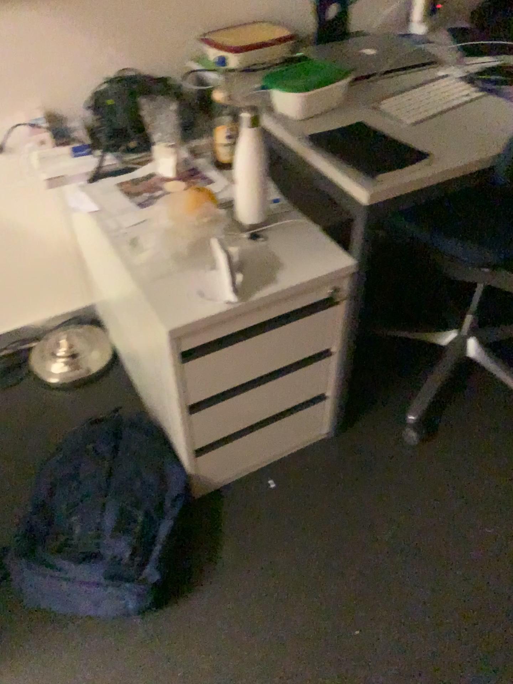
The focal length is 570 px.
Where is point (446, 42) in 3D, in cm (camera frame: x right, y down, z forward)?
(56, -85, 166)

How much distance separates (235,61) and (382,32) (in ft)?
1.84

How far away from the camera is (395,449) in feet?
5.15

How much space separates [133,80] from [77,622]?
52.5 inches

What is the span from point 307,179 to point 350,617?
1.45 meters

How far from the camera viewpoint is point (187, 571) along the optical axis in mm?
1328

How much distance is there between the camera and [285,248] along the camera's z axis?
120cm

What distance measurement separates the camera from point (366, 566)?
1.33 meters

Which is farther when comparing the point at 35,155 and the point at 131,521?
the point at 35,155

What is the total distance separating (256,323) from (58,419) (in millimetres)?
808

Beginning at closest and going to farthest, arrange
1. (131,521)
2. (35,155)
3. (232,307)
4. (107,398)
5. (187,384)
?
(232,307)
(187,384)
(131,521)
(35,155)
(107,398)

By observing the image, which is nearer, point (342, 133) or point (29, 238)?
point (342, 133)

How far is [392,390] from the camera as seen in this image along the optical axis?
1.73 metres

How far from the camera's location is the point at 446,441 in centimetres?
159

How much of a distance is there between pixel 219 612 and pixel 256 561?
141mm

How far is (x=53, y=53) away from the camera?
1402mm

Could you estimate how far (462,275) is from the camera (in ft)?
5.41

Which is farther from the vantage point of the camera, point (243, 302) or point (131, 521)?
point (131, 521)

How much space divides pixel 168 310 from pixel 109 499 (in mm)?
509

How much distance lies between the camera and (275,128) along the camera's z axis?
1.23m

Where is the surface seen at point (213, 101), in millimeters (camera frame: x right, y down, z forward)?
(-111, -623, 1527)

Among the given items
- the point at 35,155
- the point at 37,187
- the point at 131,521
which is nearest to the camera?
the point at 131,521

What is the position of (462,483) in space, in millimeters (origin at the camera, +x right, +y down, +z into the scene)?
(537, 386, 1483)
